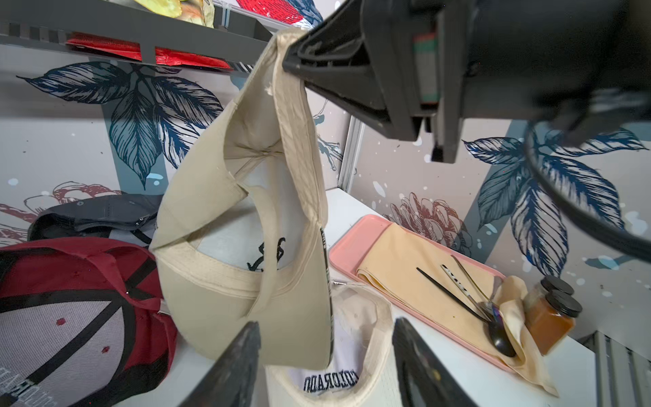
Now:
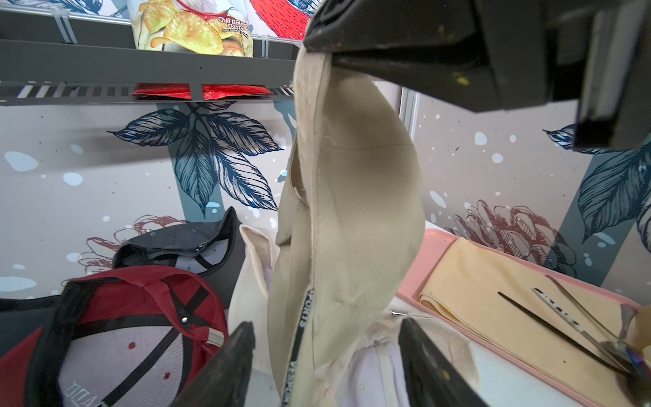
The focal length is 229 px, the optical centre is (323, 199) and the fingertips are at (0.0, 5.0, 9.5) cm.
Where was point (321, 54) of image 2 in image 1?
[297, 78]
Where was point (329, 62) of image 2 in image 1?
[302, 86]
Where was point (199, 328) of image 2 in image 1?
[148, 299]
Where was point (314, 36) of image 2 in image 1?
[293, 67]
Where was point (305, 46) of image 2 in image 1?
[283, 66]
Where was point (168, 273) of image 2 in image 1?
[112, 245]
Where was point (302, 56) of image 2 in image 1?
[279, 69]
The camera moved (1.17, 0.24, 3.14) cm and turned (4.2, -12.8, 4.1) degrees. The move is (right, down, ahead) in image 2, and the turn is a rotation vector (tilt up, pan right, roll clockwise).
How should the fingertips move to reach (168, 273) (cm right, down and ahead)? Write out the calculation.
Same point in image 1: (112, 245)
Lens distortion: small
Corrected for the turn = (112, 245) rotated by (-4.2, 12.8, -4.1) degrees = (192, 266)
Disparity in x = 192 − 168 = 24 px
Pixels from centre = 192 − 323 = -131 px
Depth = (focal length × move right − pixels from centre × move ahead) ÷ disparity = (229 × 1.17 − (-131) × 3.14) ÷ 24 = (267.93 − (-411.34)) ÷ 24 = 679.27 ÷ 24 = 28.3 cm
Right of the camera ≈ -19.3 cm
Down from the camera ≈ 8.6 cm
From the fingertips = (right, down, depth) − fingertips = (-19.3, 8.6, 28.3) − (0.0, 5.0, 9.5) = (-19.3, 3.6, 18.8) cm
Between the fingers? no
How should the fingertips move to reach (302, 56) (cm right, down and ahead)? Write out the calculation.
Same point in image 1: (279, 69)
Lens distortion: small
Corrected for the turn = (279, 69) rotated by (-4.2, 12.8, -4.1) degrees = (323, 94)
Disparity in y = 94 − 56 = 38 px
Pixels from centre = 94 − 199 = -105 px
Depth = (focal length × move down − pixels from centre × move ahead) ÷ disparity = (229 × 0.24 − (-105) × 3.14) ÷ 38 = (54.96 − (-329.7)) ÷ 38 = 384.66 ÷ 38 = 10.1 cm
Right of the camera ≈ -1.0 cm
Down from the camera ≈ -5.9 cm
From the fingertips = (right, down, depth) − fingertips = (-1.0, -5.9, 10.1) − (0.0, 5.0, 9.5) = (-1.0, -10.9, 0.6) cm
Between the fingers? no
